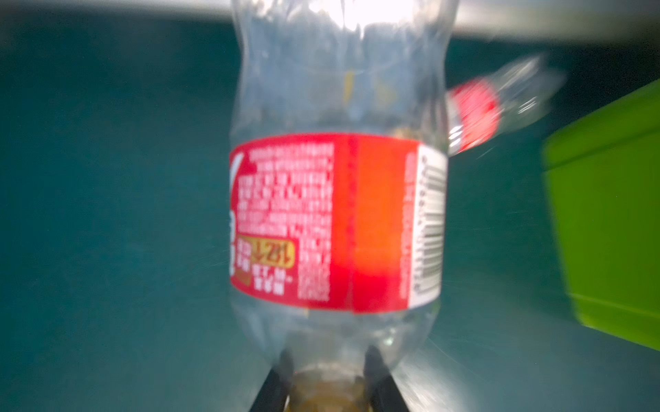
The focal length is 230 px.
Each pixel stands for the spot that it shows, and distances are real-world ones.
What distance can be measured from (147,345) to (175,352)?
1.10 inches

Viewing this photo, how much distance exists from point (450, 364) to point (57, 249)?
0.435 metres

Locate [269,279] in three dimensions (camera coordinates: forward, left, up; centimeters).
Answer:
(6.8, 1.7, -1.7)

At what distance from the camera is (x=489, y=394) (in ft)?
0.867

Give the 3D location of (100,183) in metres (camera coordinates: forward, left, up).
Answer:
(0.241, 0.236, 0.034)

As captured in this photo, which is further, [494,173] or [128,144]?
[494,173]

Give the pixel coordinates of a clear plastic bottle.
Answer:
(335,220)

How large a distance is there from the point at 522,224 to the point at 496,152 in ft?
0.286

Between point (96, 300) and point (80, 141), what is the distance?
0.155 metres

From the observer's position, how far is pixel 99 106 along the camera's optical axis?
0.805ft

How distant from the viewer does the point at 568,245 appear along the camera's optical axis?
10.57 inches

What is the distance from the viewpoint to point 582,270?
0.844 feet

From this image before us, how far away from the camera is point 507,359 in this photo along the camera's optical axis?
26.8cm

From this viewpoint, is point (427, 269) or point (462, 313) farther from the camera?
point (462, 313)

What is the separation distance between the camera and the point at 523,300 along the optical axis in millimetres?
274

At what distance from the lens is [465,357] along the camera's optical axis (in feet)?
0.866

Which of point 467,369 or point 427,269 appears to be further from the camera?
point 467,369

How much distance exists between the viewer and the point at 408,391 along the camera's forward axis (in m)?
0.256
